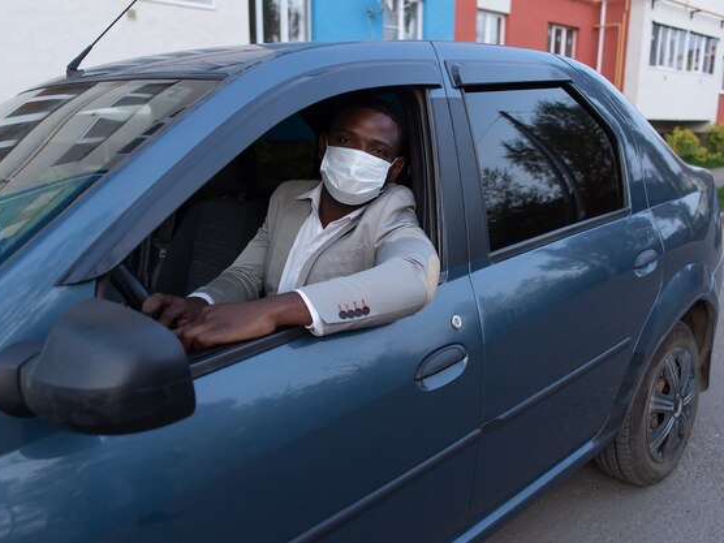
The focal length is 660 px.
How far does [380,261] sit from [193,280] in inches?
35.6

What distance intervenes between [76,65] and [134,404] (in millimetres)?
1589

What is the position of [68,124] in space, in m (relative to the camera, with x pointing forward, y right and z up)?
(1.79, -0.79, 0.40)

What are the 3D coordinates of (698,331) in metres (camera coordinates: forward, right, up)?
(3.27, 1.64, -0.29)

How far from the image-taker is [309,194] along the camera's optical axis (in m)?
2.15

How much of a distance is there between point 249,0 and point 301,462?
994cm

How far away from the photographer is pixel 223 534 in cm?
137

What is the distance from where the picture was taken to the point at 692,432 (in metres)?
3.61

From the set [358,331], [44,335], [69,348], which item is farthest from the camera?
[358,331]

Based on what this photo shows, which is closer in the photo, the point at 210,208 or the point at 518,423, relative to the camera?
the point at 518,423

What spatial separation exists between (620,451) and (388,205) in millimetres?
1697

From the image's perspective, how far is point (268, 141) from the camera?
2723 millimetres

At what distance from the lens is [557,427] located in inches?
91.7

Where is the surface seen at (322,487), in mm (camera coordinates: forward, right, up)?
(1538, -92, -500)

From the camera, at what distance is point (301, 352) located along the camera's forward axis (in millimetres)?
1522

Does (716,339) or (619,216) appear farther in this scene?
(716,339)

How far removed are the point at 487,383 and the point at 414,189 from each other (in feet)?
2.08

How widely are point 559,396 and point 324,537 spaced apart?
41.3 inches

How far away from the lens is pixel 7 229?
1393mm

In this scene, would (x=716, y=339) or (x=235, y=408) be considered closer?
(x=235, y=408)

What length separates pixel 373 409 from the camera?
5.30 feet

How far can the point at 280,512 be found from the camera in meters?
1.46

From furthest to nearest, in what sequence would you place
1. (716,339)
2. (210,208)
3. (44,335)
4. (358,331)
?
1. (716,339)
2. (210,208)
3. (358,331)
4. (44,335)
